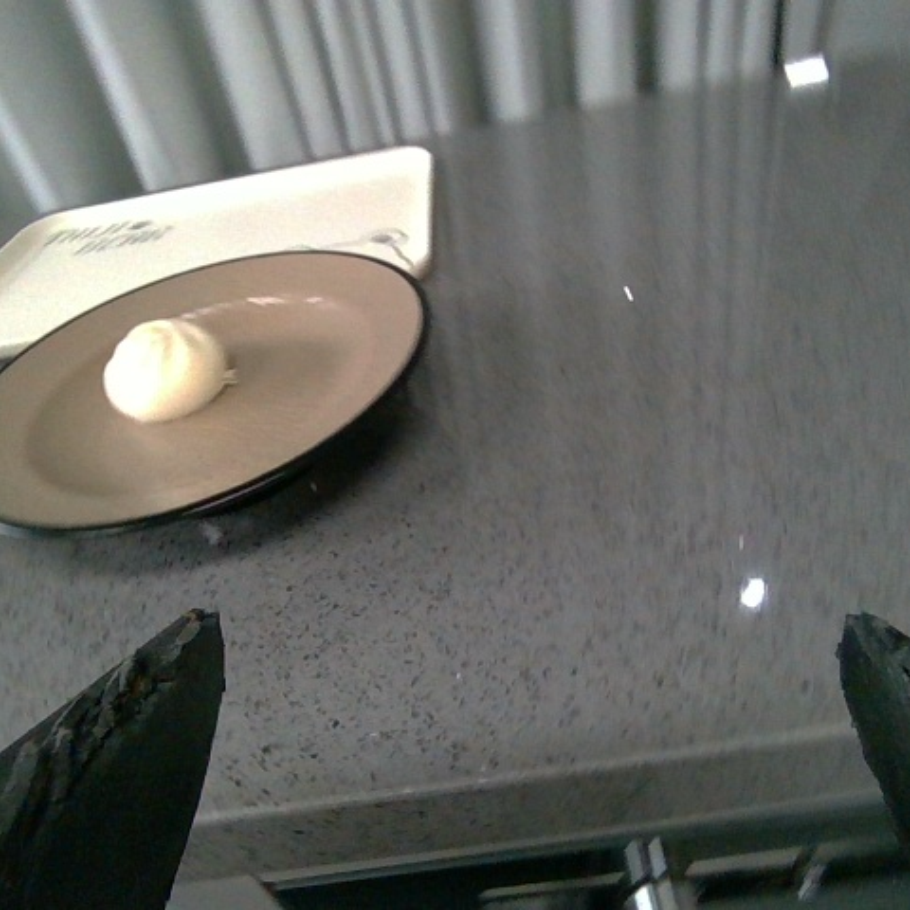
est. distance the cream tray near (228, 226) to the grey-brown plate near (304, 363): 30.1 cm
the cream tray near (228, 226) vs the small white bun near (165, 370) nearer: the small white bun
the small white bun near (165, 370) real width: 5.8 cm
the grey-brown plate near (304, 363) distance from viewpoint: 38.3 cm
